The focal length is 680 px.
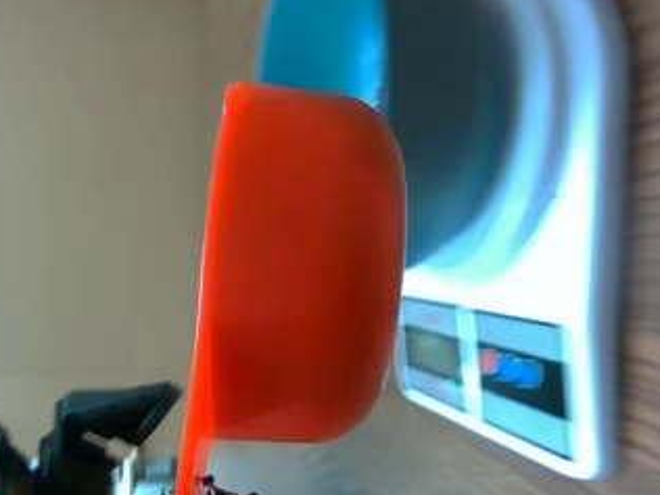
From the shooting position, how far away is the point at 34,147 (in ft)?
3.110

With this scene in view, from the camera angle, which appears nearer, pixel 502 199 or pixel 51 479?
pixel 502 199

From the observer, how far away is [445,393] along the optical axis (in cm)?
36.9

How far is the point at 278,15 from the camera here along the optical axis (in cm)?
36.2

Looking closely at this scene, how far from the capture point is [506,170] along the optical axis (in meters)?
0.281

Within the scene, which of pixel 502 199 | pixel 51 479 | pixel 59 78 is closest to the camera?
pixel 502 199

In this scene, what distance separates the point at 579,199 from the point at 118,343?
88.2cm

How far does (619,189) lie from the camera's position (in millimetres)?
274

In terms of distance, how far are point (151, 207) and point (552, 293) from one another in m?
0.838

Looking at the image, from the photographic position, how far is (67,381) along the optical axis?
99.0cm

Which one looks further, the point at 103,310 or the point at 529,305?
the point at 103,310

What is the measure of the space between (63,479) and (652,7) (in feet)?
1.282

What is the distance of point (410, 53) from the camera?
24.4cm

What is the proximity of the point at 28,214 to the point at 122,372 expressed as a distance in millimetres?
286

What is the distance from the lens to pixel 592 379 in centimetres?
27.3

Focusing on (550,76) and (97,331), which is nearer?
(550,76)

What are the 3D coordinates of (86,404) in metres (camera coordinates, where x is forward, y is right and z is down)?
(0.423, -0.160, 0.103)

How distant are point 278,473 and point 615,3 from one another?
0.548 meters

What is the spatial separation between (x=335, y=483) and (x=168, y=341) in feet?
1.914

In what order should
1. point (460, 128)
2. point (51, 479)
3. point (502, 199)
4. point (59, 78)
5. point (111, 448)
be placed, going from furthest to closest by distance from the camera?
1. point (59, 78)
2. point (111, 448)
3. point (51, 479)
4. point (502, 199)
5. point (460, 128)

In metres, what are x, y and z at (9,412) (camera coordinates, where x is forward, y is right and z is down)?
(0.951, -0.485, 0.250)

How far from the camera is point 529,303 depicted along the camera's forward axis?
29.9 cm

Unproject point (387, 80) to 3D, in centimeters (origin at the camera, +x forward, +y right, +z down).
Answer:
(24.0, 1.8, -5.6)
